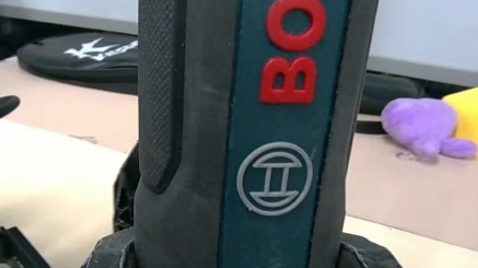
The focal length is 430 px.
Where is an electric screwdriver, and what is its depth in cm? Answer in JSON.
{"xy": [256, 21], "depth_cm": 5.8}
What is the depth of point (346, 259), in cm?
7.7
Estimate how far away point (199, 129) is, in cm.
6.3
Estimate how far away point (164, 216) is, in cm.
7.0
